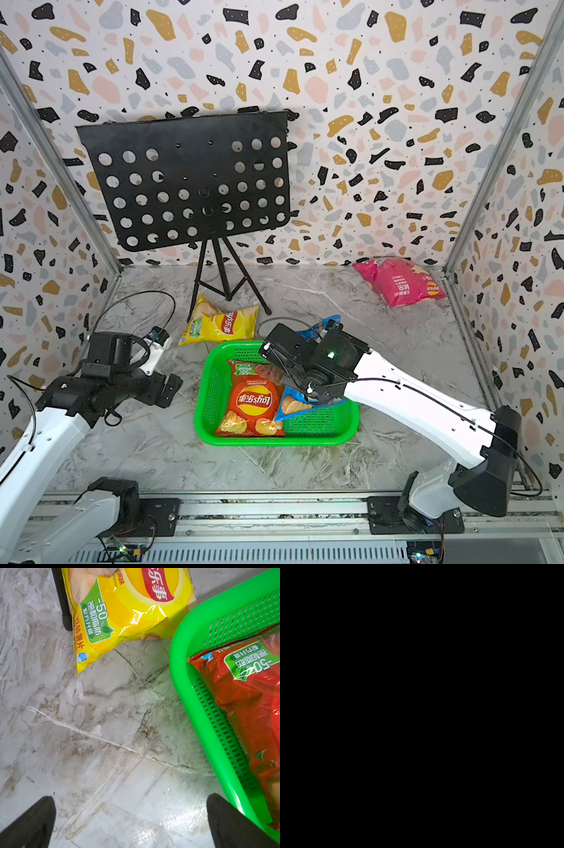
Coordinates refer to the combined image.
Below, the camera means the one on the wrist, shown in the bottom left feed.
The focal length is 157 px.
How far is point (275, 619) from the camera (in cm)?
20.9
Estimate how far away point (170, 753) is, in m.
0.238
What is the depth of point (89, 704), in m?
0.261
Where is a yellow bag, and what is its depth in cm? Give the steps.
Position in the image: (127, 611)
Endpoints: (72, 620), (197, 601)
Size in the image = sqrt((197 - 72)**2 + (620 - 601)**2) = 126 px
True size ~ 17.1 cm
Distance from the camera = focal length * true size / size in the image = 157 * 17.1 / 126 = 21.3 cm
